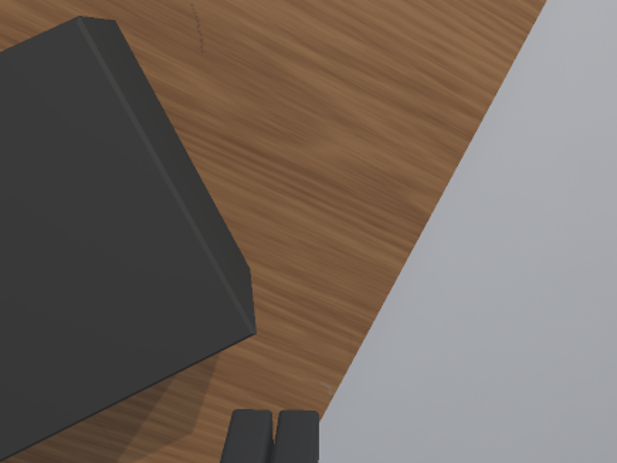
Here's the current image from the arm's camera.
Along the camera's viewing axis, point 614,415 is 20.0 cm out.
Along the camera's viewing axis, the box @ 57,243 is 12.3 cm out.
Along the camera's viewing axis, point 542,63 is 16.7 cm out.
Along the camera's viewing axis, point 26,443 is 13.3 cm out.
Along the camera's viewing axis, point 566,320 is 18.9 cm out.
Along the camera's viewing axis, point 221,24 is 15.3 cm out.
